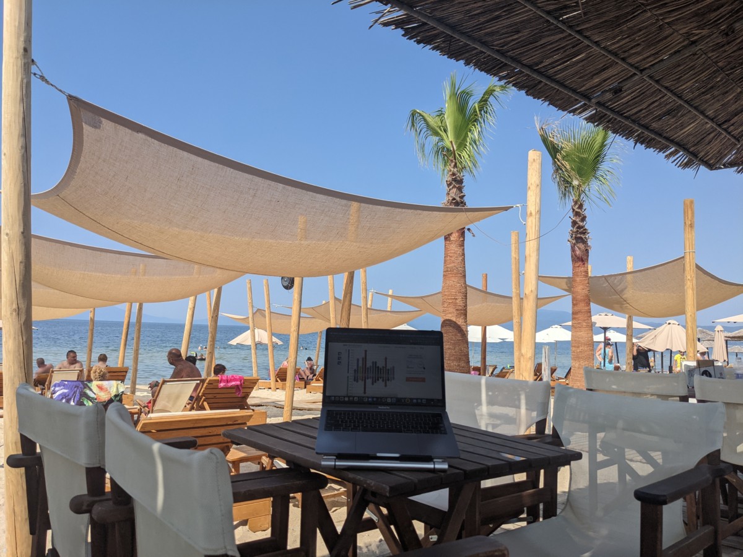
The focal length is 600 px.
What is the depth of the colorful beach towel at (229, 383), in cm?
600.8
